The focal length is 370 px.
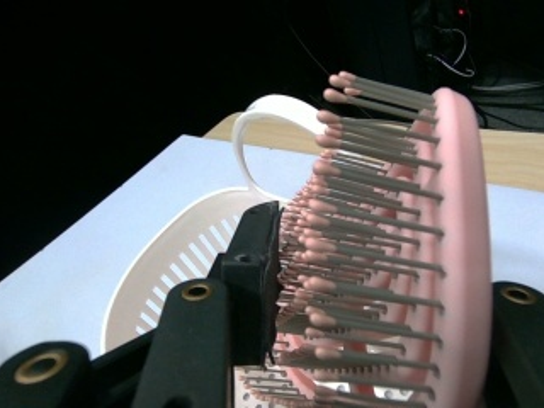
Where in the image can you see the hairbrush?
(413, 255)

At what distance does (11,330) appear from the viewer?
1.259 ft

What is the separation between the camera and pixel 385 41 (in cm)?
118.0

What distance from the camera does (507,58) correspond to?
137.5 centimetres

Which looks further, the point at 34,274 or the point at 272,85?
the point at 272,85

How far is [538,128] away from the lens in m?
1.225

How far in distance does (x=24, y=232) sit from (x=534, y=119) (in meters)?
1.625

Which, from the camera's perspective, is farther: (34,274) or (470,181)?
(34,274)

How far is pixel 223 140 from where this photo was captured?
54.1 centimetres

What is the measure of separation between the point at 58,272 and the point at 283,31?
115.6 centimetres

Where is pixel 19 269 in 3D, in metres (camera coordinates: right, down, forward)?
(-0.304, 0.079, 0.468)

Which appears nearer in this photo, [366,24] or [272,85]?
[366,24]

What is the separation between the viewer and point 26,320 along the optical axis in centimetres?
38.6

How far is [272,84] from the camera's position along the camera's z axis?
132.9cm

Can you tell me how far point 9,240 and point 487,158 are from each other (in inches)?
40.25

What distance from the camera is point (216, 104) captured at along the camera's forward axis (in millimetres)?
1199

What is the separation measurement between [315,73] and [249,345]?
1.401m

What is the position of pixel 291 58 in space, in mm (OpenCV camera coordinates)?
(74, -538, 1363)
